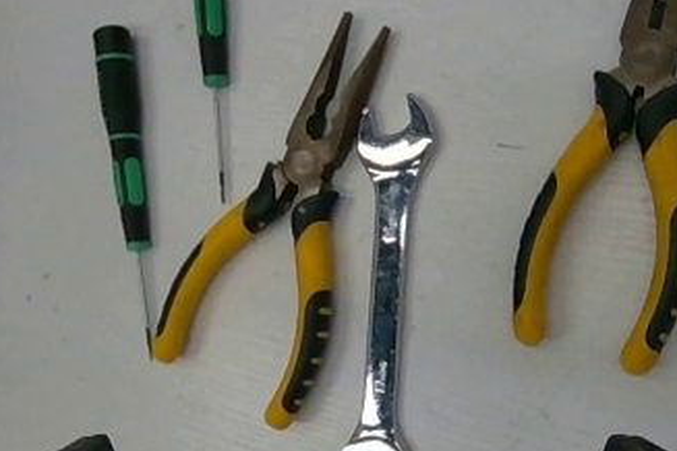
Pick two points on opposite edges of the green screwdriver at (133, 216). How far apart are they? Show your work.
Physical span ≈ 14.3 cm
Endpoints: (112, 25), (148, 350)
Span in the image = √((148 - 112)² + (350 - 25)²) = 327 px
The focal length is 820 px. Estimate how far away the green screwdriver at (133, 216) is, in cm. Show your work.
Depth = focal length · physical span / span in the image = 820 · 14.3 / 327 = 35.9 cm
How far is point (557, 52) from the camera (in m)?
0.288
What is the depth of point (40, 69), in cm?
38.7
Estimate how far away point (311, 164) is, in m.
0.319
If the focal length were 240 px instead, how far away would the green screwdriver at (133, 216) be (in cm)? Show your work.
Depth = focal length · physical span / span in the image = 240 · 14.3 / 327 = 10.5 cm
